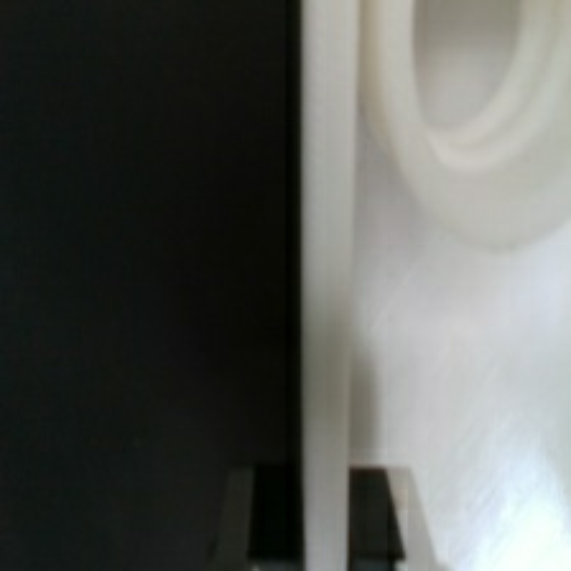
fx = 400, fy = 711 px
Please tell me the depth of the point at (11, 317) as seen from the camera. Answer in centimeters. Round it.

9 cm

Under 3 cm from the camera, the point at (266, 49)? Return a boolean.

false

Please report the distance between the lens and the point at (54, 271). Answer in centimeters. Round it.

9 cm

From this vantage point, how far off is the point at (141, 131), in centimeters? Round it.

8 cm

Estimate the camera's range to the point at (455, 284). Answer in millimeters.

82 mm

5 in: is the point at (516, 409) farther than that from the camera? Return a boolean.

false

